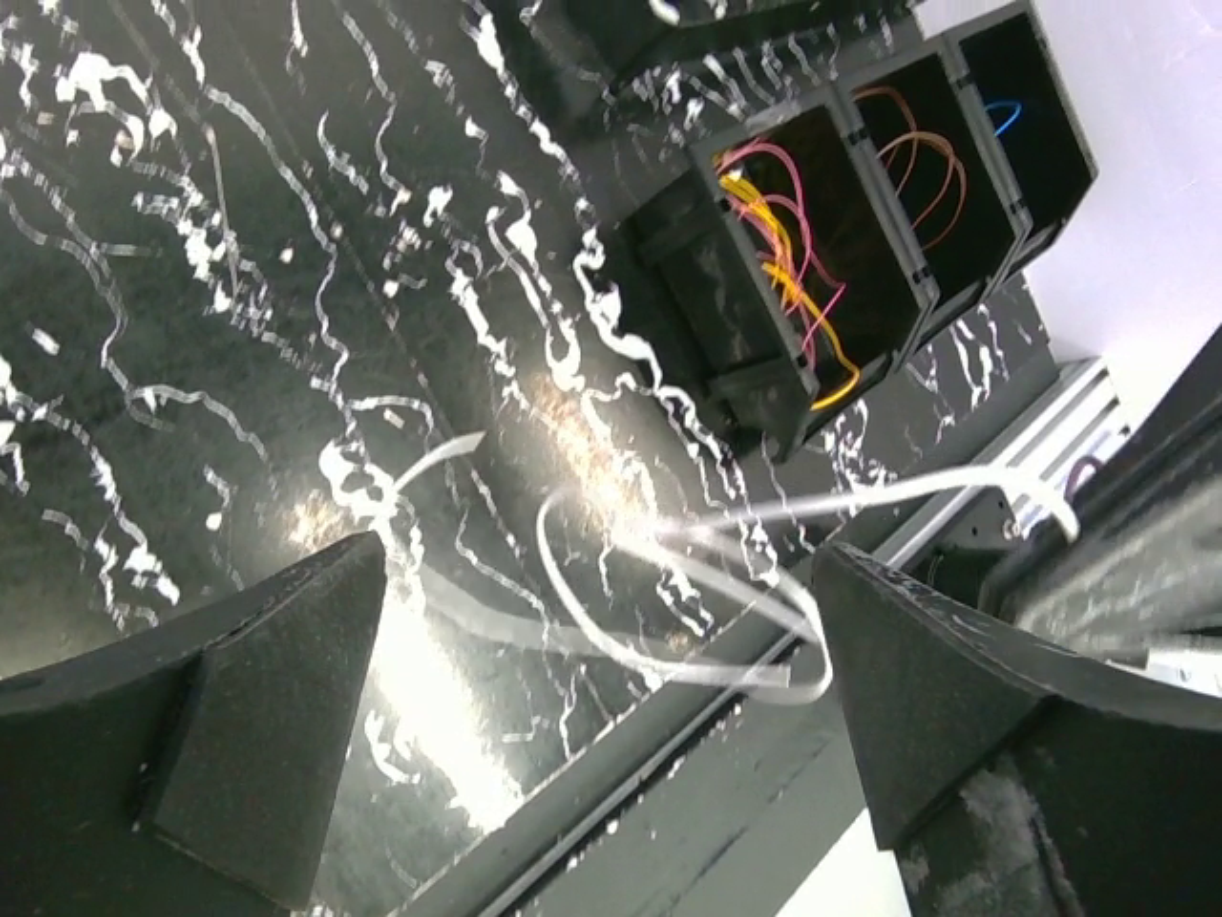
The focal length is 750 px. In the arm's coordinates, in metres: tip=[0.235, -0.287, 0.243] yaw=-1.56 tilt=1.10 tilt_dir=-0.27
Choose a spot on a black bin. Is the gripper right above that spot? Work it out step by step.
Black bin: pixel (697, 247)
Where the gripper would land: (365, 573)
Gap right in the picture ~ 0.152 m
Gap up in the picture ~ 0.178 m
Picture right, in the arm's axes = (cos(yaw), sin(yaw)) = (cos(-1.56), sin(-1.56)) = (0.011, -1.000)
Picture up, in the arm's axes = (-sin(yaw), cos(yaw)) = (1.000, 0.011)
Move = gap right * picture right + gap up * picture up = 0.152 * (0.011, -1.000) + 0.178 * (1.000, 0.011) = (0.180, -0.150) m
New position = tip + move = (0.235, -0.287) + (0.180, -0.150) = (0.415, -0.437) m
Distance to move = sqrt(0.180**2 + (-0.150)**2) = 0.234 m
Lined up (within 0.02 m)? 0.234 >= 0.02, so no
